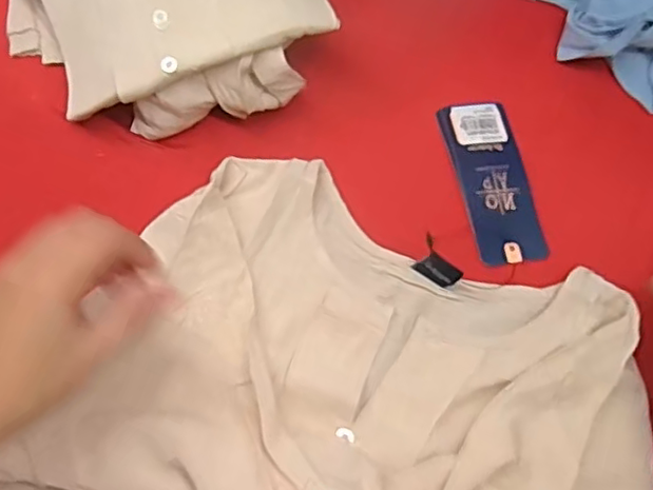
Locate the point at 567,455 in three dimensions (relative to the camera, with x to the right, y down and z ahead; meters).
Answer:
(0.132, 0.117, 0.408)

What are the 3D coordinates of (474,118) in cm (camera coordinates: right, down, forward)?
(10.5, -9.3, 48.6)

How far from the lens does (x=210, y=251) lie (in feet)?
1.388

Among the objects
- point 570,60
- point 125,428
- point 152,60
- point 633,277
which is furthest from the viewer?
point 570,60

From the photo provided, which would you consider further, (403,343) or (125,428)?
(403,343)

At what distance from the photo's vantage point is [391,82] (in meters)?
0.486

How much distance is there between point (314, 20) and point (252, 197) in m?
0.127

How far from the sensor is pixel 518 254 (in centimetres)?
45.5

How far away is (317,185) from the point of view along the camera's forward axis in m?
0.448

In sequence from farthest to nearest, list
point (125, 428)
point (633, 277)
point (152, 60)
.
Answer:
point (633, 277) > point (152, 60) > point (125, 428)

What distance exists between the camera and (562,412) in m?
0.416

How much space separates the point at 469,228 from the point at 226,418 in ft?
0.673

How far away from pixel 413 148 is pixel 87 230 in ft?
0.820

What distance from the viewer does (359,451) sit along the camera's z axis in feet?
1.290

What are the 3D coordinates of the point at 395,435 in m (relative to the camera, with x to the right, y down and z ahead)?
(0.037, 0.110, 0.406)

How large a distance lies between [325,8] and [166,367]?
25.7 centimetres

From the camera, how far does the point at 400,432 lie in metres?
0.406

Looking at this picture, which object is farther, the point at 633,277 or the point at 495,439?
the point at 633,277

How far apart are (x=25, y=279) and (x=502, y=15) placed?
40.7 centimetres

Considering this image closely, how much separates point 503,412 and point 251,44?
271 millimetres

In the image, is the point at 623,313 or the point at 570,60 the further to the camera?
the point at 570,60

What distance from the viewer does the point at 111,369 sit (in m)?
0.384

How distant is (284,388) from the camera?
407mm
